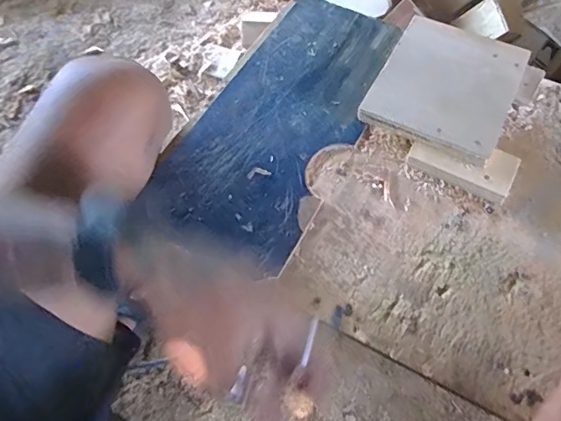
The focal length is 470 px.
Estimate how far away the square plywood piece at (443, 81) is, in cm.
46.3
